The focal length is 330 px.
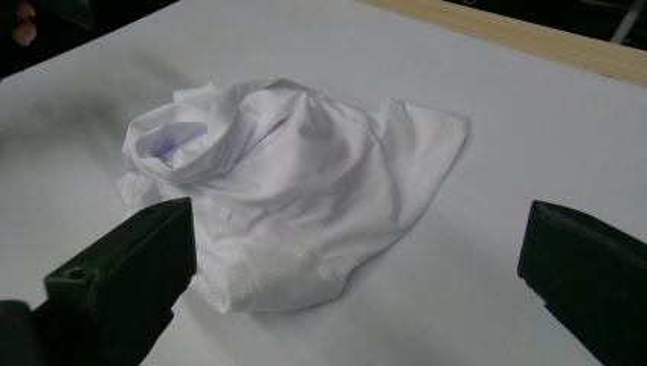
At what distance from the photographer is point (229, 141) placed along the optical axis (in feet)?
0.658

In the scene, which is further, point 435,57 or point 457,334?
point 435,57

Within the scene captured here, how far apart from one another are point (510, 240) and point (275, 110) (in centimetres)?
17.4

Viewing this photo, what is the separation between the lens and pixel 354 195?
218mm

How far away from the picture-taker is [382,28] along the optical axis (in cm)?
38.0

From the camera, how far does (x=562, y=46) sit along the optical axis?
0.353 meters

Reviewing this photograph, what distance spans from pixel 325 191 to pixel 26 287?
0.228m

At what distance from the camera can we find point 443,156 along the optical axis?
25.4 cm

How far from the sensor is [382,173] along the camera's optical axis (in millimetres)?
232

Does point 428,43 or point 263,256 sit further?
point 428,43

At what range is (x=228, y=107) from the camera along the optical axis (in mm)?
208

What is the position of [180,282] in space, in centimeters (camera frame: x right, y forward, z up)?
(-3.4, 8.0, -2.4)

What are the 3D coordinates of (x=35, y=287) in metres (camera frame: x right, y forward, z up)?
(-0.205, 0.235, -0.075)

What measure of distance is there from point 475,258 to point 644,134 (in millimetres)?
170

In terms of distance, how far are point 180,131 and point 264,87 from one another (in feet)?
0.228

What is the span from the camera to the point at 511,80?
29.9 centimetres

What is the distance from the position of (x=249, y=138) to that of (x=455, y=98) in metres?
0.188

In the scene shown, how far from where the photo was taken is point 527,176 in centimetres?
23.6

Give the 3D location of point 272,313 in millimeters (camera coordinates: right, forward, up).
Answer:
(-31, 202, -80)

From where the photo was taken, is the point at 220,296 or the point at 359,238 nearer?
the point at 220,296

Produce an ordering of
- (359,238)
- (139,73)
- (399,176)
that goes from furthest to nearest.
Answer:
1. (139,73)
2. (399,176)
3. (359,238)

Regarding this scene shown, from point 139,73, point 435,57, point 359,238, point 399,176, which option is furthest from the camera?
point 139,73

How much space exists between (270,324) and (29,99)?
0.407 m
